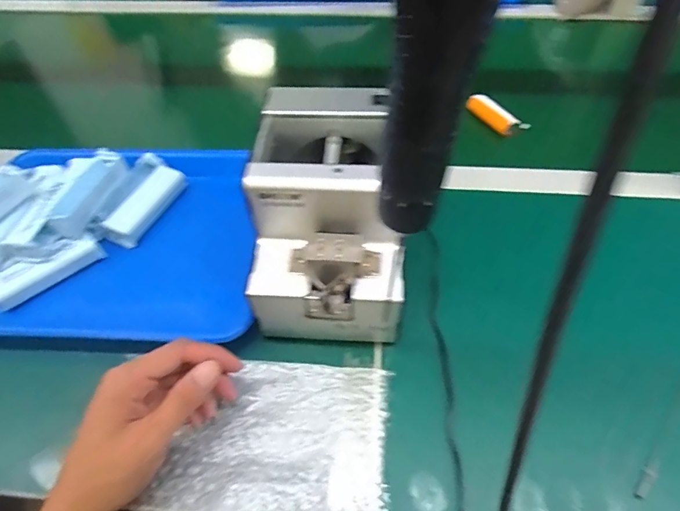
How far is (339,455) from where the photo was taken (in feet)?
1.120

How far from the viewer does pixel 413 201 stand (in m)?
0.221

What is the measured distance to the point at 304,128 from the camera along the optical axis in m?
0.378

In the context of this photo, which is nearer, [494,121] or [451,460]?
[451,460]

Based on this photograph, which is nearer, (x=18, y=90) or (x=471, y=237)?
(x=471, y=237)

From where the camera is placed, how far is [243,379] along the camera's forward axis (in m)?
0.380

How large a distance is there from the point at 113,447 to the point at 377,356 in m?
0.213

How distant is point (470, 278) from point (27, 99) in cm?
101.5

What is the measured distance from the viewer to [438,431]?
0.354 meters

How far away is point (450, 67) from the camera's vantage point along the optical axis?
0.174m

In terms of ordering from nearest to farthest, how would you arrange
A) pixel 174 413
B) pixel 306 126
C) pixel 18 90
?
pixel 174 413, pixel 306 126, pixel 18 90

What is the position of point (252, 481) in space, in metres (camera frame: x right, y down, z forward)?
(-0.065, 0.169, 0.329)

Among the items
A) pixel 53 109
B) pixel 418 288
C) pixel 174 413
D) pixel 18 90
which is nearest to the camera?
pixel 174 413

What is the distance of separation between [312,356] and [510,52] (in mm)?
729

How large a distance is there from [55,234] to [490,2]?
17.59 inches

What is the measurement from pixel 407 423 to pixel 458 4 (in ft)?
0.998

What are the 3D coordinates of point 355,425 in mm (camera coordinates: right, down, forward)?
(13, 137, 356)

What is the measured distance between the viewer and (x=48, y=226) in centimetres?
43.3

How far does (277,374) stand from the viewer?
38.5 cm

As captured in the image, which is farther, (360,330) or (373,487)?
(360,330)

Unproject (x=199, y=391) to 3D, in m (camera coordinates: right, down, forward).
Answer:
(-0.100, 0.097, 0.313)

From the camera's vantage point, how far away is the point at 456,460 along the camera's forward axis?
34.0cm
